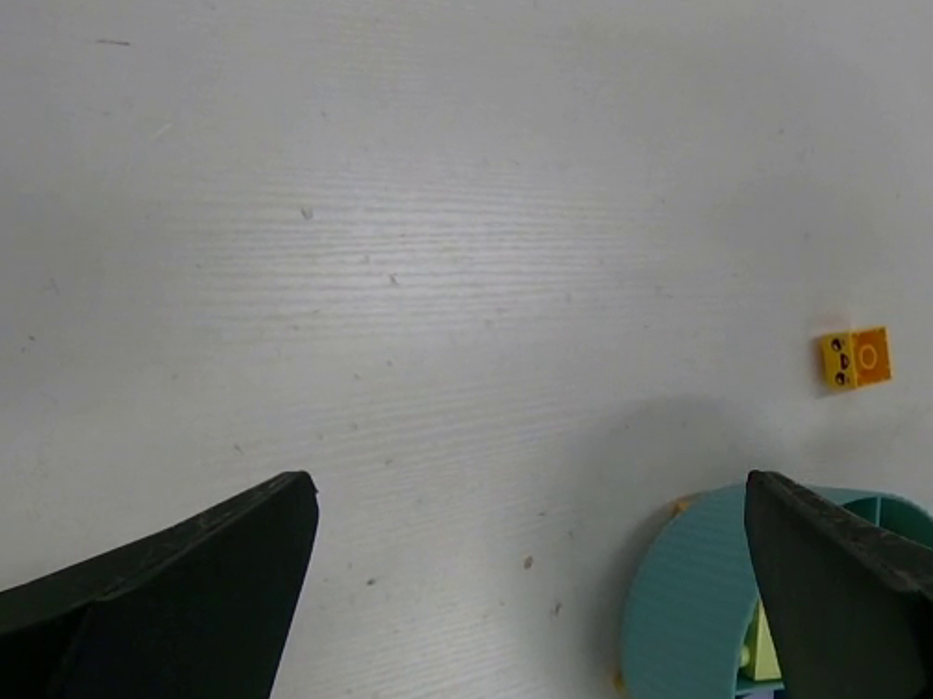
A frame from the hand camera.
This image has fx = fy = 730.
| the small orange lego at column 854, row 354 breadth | 3.8 centimetres |
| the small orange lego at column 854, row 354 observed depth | 39.8 centimetres |
